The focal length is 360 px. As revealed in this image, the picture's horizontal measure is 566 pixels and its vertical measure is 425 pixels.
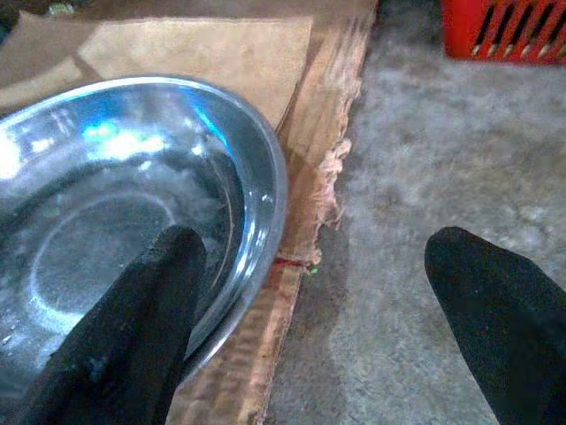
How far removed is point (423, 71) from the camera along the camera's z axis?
8.71 inches

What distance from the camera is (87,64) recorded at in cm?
24.4

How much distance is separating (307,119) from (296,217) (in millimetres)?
63

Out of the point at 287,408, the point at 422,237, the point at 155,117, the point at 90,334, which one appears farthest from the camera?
the point at 155,117

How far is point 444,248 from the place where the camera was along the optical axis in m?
0.091

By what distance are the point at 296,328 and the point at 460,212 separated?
0.288ft

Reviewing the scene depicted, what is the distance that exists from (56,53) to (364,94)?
0.723 ft

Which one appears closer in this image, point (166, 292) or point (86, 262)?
point (166, 292)

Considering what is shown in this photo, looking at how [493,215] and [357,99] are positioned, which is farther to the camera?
[357,99]

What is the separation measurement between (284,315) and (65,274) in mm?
104

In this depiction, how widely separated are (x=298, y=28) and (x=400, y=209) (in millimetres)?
154

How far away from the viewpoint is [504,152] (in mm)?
175

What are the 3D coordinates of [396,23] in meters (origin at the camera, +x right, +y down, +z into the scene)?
(0.083, -0.135, 0.260)

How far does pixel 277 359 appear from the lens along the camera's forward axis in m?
0.119

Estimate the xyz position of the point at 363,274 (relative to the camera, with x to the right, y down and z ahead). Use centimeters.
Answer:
(3.1, 2.6, 14.1)

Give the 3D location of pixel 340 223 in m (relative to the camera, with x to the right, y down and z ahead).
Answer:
(0.024, 0.007, 0.155)

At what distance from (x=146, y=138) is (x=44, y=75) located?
11.7 centimetres

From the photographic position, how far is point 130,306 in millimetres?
64

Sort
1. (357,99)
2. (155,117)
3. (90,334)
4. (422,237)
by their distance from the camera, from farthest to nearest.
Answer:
(357,99) → (155,117) → (422,237) → (90,334)

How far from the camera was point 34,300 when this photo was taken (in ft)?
0.499

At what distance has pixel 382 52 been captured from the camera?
0.239 metres

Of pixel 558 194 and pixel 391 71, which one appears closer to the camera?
pixel 558 194

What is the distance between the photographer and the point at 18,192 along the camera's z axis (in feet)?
0.571
